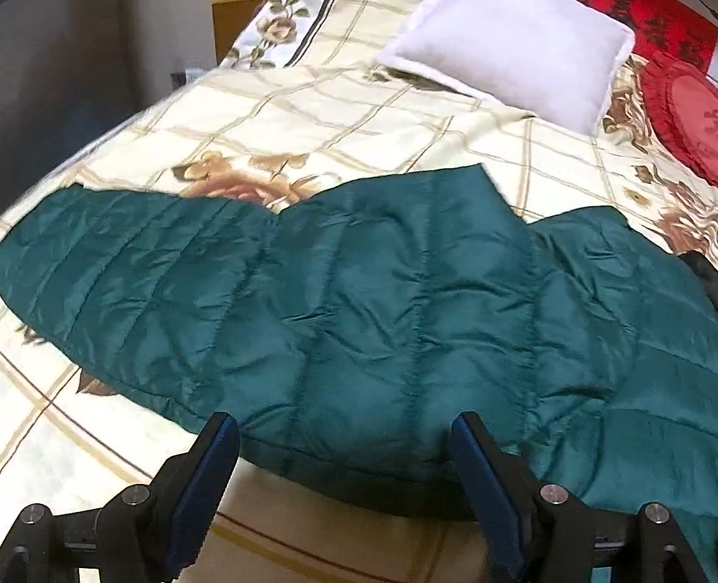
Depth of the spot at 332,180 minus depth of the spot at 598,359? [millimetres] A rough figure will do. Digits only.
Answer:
156
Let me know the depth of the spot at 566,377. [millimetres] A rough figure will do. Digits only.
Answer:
146
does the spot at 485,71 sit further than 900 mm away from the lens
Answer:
Nope.
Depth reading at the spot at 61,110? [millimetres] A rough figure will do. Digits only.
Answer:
725
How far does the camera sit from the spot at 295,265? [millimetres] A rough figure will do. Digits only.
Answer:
186
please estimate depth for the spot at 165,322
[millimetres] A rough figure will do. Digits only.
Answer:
164
